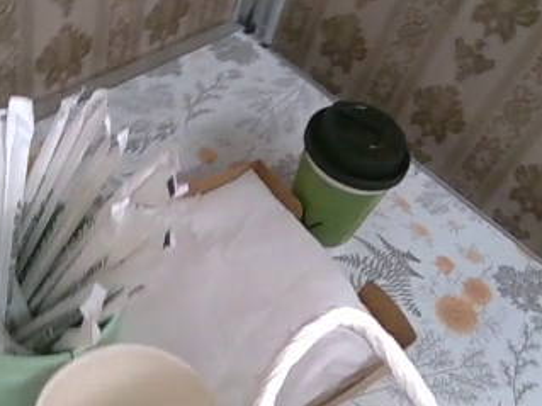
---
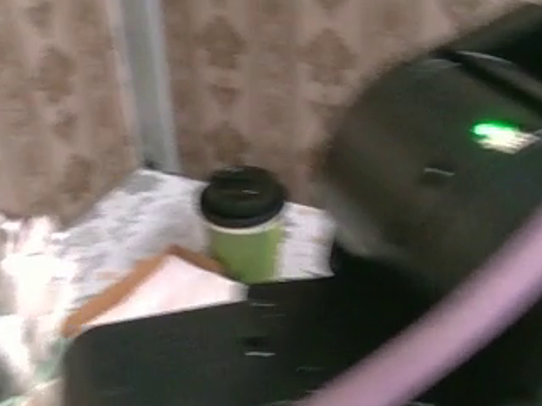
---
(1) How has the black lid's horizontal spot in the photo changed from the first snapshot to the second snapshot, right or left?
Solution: Left
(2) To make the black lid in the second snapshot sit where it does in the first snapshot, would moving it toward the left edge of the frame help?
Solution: No
